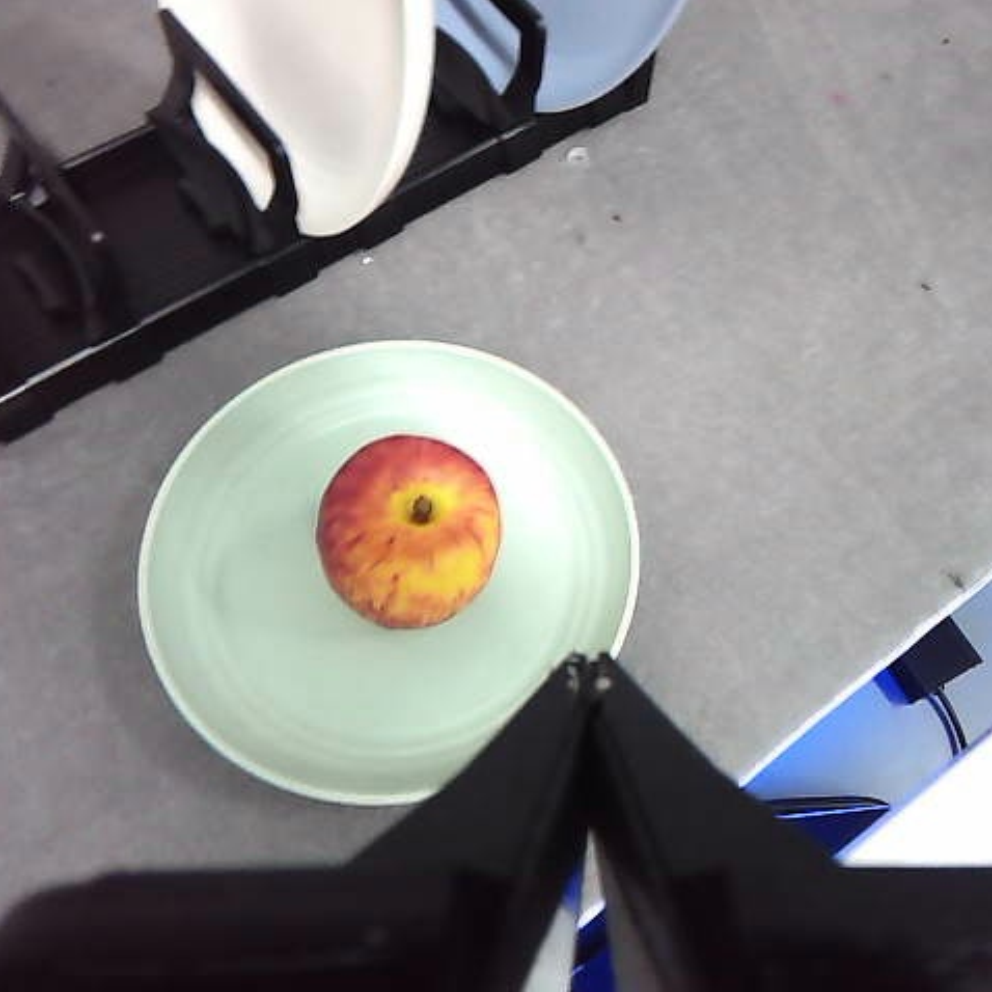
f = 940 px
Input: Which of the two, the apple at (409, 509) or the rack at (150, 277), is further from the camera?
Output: The rack.
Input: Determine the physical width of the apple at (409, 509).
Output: ~7.0 centimeters.
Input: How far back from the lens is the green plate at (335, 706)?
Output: ~37.4 centimeters.
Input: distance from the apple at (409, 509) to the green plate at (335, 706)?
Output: ~8.9 centimeters.
